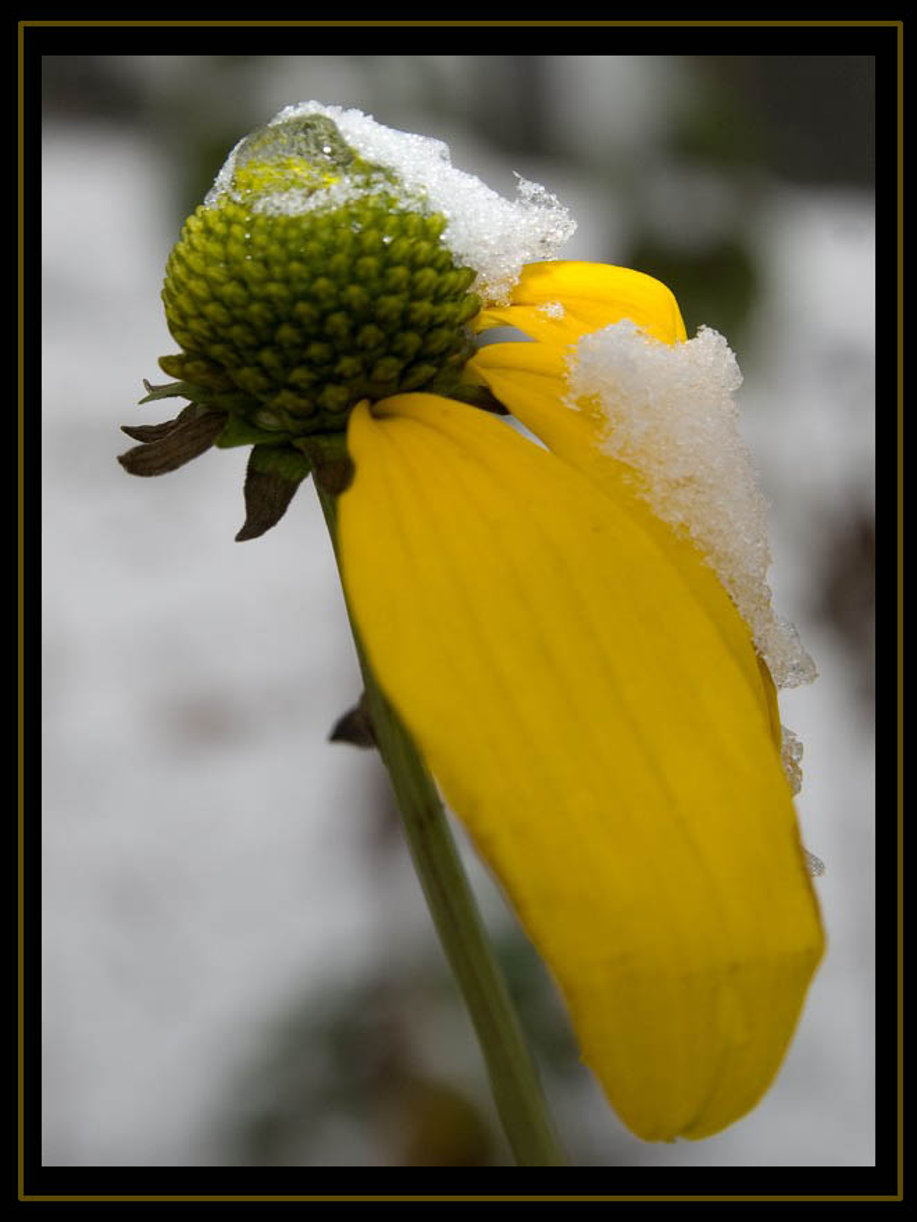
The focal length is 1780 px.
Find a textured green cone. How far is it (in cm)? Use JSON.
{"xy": [314, 285], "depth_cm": 10.9}
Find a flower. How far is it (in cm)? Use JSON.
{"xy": [528, 590], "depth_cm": 9.8}
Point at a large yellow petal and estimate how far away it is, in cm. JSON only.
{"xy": [589, 750], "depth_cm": 9.4}
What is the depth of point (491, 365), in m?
0.12
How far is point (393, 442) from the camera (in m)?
0.11
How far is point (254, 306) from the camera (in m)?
0.11
